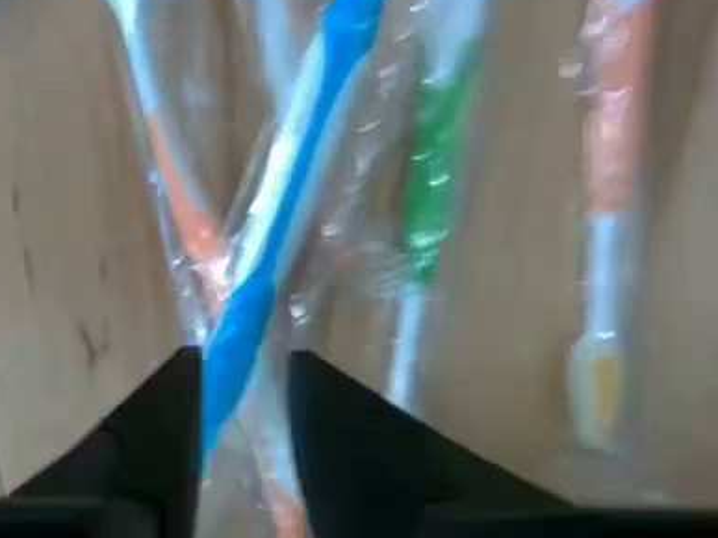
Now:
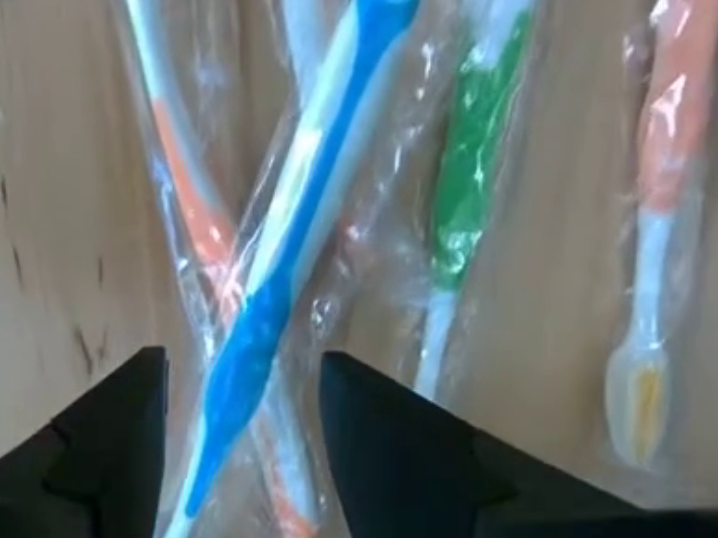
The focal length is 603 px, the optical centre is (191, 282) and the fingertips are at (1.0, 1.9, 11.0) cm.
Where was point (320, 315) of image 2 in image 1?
[301, 306]
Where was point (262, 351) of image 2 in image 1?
[248, 340]
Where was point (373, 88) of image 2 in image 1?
[339, 104]
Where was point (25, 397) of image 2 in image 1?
[37, 389]
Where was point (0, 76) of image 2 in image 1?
[13, 99]
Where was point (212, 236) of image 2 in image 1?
[201, 235]
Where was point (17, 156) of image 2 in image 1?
[27, 169]
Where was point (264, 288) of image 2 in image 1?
[249, 281]
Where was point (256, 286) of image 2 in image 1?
[243, 279]
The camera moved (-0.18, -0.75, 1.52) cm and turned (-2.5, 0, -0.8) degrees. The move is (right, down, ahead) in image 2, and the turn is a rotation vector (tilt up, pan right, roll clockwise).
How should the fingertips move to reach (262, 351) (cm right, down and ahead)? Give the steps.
Same point in image 1: (248, 340)
Lens distortion: small
With the camera's turn undone = (248, 340) rotated by (2.5, 0, 0.8) degrees = (247, 314)
Shift in y = 314 − 351 = -37 px
Pixels from centre = 314 − 282 = 32 px
Depth = (focal length × move down − pixels from centre × move ahead) / shift = (603 × (-0.75) − 32 × 1.52) / (-37) = (-452.25 − 48.64) / (-37) = -500.89 / (-37) = 13.5 cm
Right of the camera = (x − centre x) × depth / focal length = (262 − 191) × 13.5 / 603 = 1.6 cm
Down from the camera = (y − centre y) × depth / focal length = (351 − 282) × 13.5 / 603 = 1.5 cm
From the fingertips = (right, down, depth) − fingertips = (1.6, 1.5, 13.5) − (1.0, 1.9, 11.0) = (0.6, -0.4, 2.5) cm
Between the fingers? no
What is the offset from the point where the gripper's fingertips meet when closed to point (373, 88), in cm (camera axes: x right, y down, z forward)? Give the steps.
Same point in image 1: (339, 104)
Lens distortion: small
With the camera's turn undone = (339, 104) rotated by (2.5, 0, 0.8) degrees = (344, 77)
Shift in x = 344 − 373 = -29 px
Pixels from centre = 344 − 191 = 153 px
Depth = (focal length × move right − pixels from centre × move ahead) / shift = (603 × (-0.18) − 153 × 1.52) / (-29) = (-108.54 − 232.56) / (-29) = -341.1 / (-29) = 11.8 cm
Right of the camera = (x − centre x) × depth / focal length = (373 − 191) × 11.8 / 603 = 3.6 cm
Down from the camera = (y − centre y) × depth / focal length = (88 − 282) × 11.8 / 603 = -3.8 cm
From the fingertips = (right, down, depth) − fingertips = (3.6, -3.8, 11.8) − (1.0, 1.9, 11.0) = (2.6, -5.7, 0.8) cm
Between the fingers? no
